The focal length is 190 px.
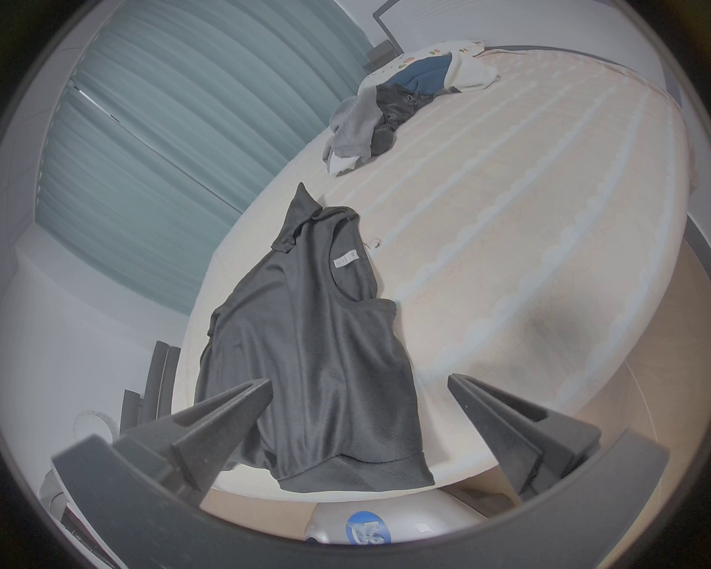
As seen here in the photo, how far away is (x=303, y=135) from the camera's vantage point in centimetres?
119.4

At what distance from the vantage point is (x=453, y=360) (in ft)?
0.420

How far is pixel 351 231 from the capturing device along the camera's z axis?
27.4 centimetres

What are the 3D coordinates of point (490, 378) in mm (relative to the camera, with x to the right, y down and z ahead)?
(93, 64, 107)

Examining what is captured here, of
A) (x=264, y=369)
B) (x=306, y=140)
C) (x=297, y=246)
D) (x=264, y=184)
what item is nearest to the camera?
(x=264, y=369)

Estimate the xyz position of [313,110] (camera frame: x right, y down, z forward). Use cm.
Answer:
(-30.0, -127.8, 108.2)

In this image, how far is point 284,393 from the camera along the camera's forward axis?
0.204m

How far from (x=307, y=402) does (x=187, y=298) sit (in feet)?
8.380

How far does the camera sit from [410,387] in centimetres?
13.2

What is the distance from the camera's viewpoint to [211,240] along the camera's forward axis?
1.507 meters

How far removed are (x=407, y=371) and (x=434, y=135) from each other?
1.228 ft

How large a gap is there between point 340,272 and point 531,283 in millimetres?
206

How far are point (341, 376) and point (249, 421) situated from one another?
0.368 feet

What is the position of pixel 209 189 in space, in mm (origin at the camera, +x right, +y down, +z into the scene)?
(-1172, -767, 1218)

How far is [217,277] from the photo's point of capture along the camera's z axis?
0.763 m

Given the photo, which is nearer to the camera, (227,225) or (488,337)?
(488,337)

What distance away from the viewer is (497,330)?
0.118 m

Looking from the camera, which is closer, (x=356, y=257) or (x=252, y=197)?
(x=356, y=257)

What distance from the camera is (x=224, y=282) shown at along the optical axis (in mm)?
615

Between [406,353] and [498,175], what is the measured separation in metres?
0.217

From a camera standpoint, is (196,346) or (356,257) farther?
(196,346)

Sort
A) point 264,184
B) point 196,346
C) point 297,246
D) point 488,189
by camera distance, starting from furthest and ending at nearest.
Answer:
point 264,184 > point 196,346 > point 297,246 > point 488,189

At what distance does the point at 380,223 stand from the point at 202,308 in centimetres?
89.2
